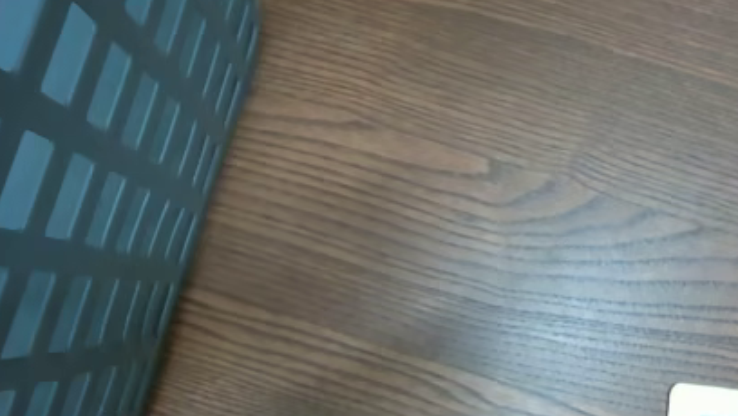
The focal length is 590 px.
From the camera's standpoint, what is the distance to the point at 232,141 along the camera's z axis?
0.364m

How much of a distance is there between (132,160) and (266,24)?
16.7 centimetres

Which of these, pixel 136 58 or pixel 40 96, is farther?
pixel 136 58

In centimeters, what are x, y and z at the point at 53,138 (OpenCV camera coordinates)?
(-9.4, -2.0, 19.0)

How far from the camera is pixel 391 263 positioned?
1.124ft

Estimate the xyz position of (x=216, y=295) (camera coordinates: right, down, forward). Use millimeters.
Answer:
(-87, 51, 348)

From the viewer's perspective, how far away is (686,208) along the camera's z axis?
33.3 cm

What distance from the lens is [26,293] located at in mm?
196

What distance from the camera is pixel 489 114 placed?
13.96 inches

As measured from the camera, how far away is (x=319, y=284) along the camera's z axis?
34.4cm

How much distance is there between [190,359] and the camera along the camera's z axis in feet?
1.125

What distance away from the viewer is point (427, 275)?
0.339 m

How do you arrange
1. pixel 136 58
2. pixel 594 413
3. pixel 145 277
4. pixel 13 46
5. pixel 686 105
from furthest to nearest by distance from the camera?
pixel 686 105 > pixel 594 413 > pixel 145 277 > pixel 136 58 > pixel 13 46

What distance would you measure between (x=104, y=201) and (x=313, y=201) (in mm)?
140

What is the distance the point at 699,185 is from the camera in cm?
33.5

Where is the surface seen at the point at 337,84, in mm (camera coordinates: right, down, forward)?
(-18, -74, 367)

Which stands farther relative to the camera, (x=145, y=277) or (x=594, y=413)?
(x=594, y=413)

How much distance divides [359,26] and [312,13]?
0.030m

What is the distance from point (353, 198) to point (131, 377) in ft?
0.491

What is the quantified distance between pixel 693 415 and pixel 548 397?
0.084m

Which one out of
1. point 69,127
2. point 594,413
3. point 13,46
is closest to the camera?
point 13,46

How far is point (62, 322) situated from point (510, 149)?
245 millimetres
